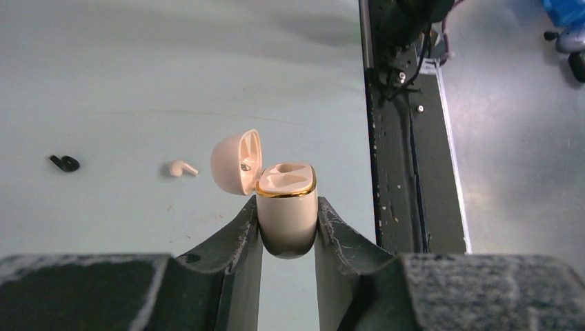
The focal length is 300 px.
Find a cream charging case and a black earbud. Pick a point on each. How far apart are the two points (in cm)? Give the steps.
Cream charging case: at (283, 184), depth: about 10.5 cm
Black earbud: at (67, 163), depth: about 30.4 cm
Offset in the image plane: about 23.1 cm
Depth offset = 30.4 - 10.5 = 19.9 cm
Straight-line distance = sqrt(offset in the image plane^2 + depth offset^2) = sqrt(23.1^2 + 19.9^2) = 30.5 cm
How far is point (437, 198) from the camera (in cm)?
39.5
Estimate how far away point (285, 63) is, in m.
0.420
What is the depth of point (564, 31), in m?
0.561
